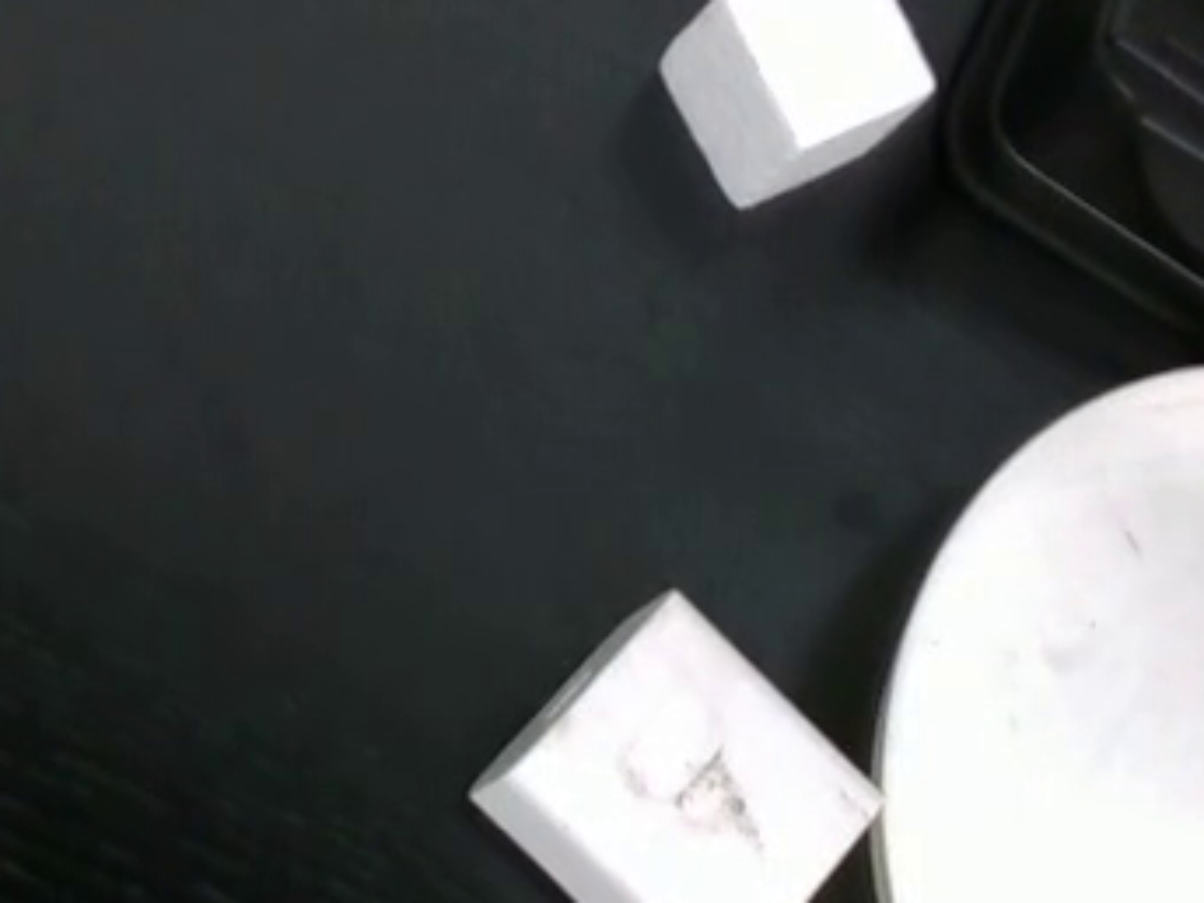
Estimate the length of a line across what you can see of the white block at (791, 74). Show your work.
Physical size ≈ 4.5 cm
Endpoints: (690, 125), (903, 19)
Size in the image = √((903 - 690)² + (125 - 19)²) = 238 px
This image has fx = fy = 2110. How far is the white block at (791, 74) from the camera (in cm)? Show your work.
Distance from the camera = focal length · physical size / size in the image = 2110 · 4.5 / 238 = 39.9 cm
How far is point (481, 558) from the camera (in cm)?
38.9
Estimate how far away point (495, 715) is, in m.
0.38
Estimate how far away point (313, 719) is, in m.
0.37
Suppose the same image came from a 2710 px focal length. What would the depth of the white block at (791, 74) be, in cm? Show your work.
Distance from the camera = focal length · physical size / size in the image = 2710 · 4.5 / 238 = 51.2 cm
